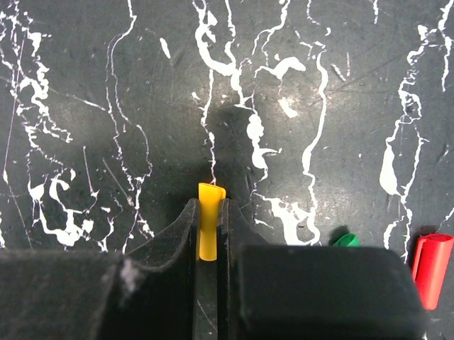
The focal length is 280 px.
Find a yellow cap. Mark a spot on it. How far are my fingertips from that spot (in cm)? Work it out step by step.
Where the fingertips would meet: at (212, 204), depth ≈ 14.9 cm
Yellow cap: at (211, 194), depth ≈ 14.3 cm
Ahead = object depth - fingertip depth = 14.3 - 14.9 = -0.6 cm
Right of the fingertips ≈ 0.0 cm
Down from the fingertips ≈ -0.6 cm
Straight-line distance = √(ahead² + right² + down²) = √((-0.6)² + 0.0² + (-0.6)²) = 0.8 cm
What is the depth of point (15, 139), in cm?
15.2
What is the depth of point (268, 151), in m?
0.147
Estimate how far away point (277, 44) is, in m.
0.137
